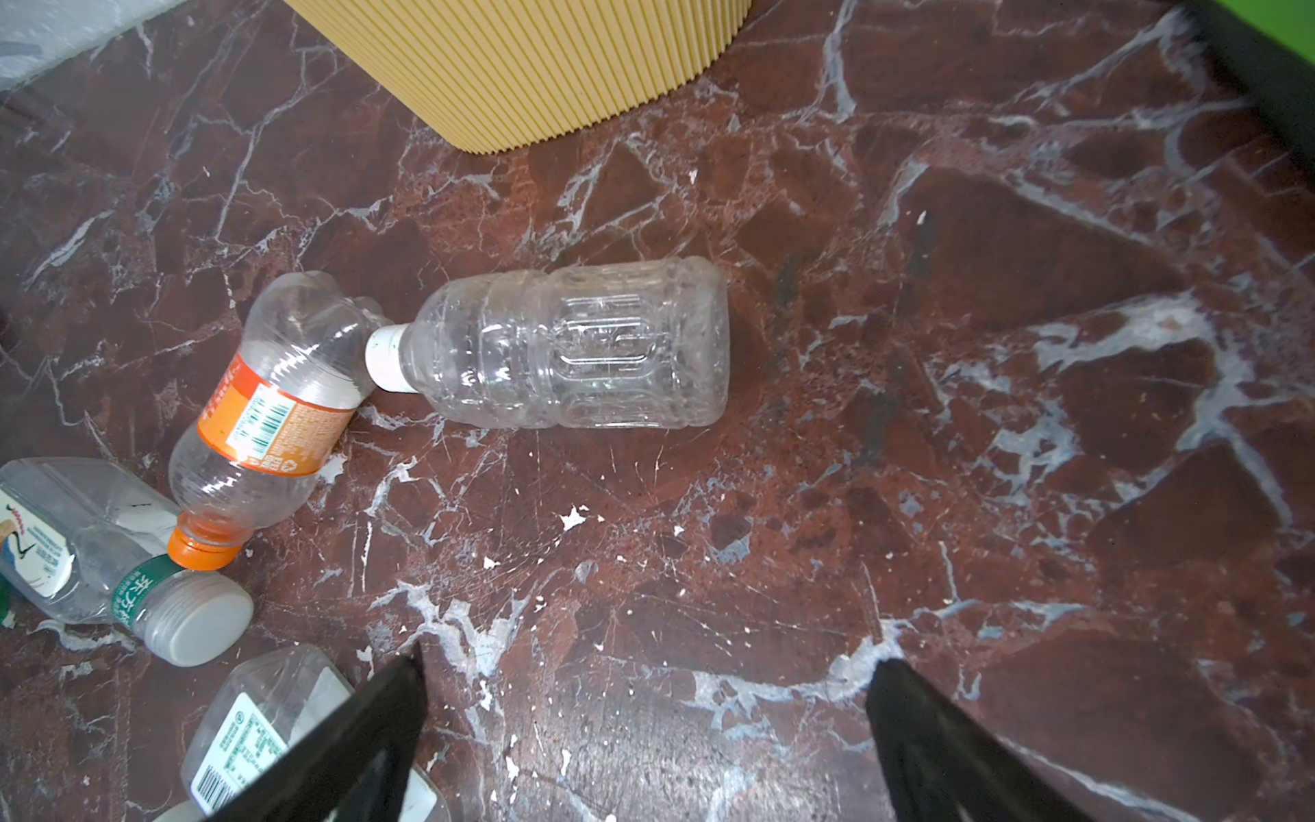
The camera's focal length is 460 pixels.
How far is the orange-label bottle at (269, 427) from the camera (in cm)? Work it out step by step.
Physical span ≈ 3.9 cm
Edges: (251, 468), (286, 393)
Apparent span = √((286 − 251)² + (468 − 393)²) = 83 px
Distance = focal length × physical span ÷ apparent span = 460 × 3.9 ÷ 83 = 21.6 cm
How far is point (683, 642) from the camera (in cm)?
19.9
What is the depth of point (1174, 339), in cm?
16.2
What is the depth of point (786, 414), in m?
0.198
